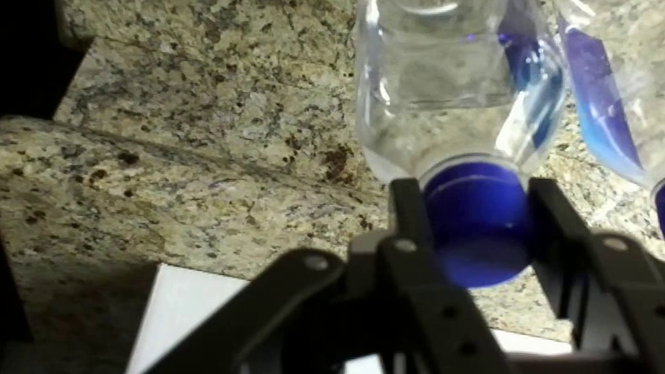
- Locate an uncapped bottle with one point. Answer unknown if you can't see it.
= unknown
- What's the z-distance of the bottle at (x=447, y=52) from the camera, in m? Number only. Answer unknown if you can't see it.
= 0.188
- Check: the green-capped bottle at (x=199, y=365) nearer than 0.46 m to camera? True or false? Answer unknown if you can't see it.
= unknown
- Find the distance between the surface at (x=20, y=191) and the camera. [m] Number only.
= 0.352
